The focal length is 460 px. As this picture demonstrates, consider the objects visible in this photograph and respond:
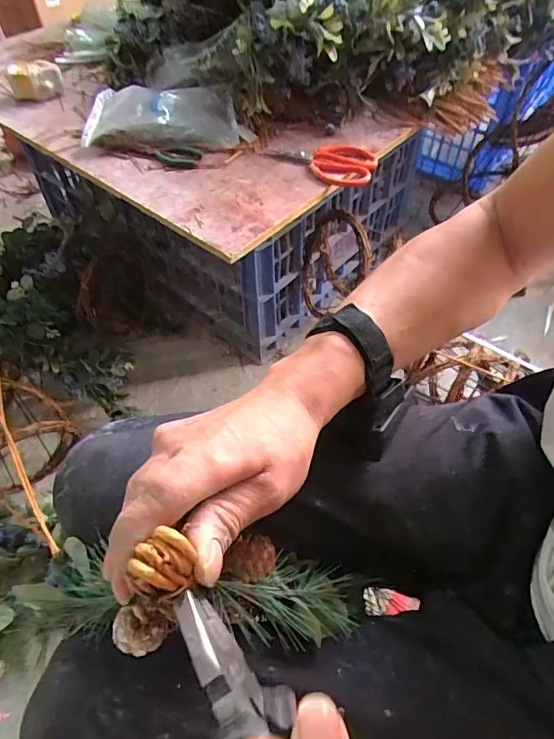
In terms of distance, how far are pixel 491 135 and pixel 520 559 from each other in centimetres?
118.7

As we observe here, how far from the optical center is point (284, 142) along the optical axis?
759 millimetres

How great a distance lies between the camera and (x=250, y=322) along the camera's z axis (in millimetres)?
1031

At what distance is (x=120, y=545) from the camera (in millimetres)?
208

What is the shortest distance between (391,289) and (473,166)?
112.6 cm

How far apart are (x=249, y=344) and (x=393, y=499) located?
0.759 metres

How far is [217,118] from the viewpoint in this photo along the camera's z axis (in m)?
0.766

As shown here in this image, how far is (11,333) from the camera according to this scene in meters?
0.887

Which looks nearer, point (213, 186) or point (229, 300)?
point (213, 186)

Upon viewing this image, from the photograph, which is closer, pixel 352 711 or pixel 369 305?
pixel 352 711

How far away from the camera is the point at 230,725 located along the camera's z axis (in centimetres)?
17.6

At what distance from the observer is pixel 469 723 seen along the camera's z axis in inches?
10.95

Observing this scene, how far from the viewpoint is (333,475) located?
33.7 centimetres

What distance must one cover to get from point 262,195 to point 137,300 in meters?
0.589

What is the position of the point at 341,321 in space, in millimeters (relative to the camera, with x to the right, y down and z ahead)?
(45, -33, 322)

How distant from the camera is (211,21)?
874mm

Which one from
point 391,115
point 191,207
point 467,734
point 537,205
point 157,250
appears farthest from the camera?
point 157,250

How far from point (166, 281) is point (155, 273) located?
35 millimetres

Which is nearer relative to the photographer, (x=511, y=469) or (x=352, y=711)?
(x=352, y=711)

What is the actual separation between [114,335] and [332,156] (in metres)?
0.624

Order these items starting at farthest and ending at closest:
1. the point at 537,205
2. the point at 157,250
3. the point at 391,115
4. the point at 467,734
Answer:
1. the point at 157,250
2. the point at 391,115
3. the point at 537,205
4. the point at 467,734

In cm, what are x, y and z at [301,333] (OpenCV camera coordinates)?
(5.9, -8.5, 111.5)

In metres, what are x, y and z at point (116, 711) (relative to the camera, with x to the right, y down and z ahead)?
(-0.094, 0.200, 0.271)
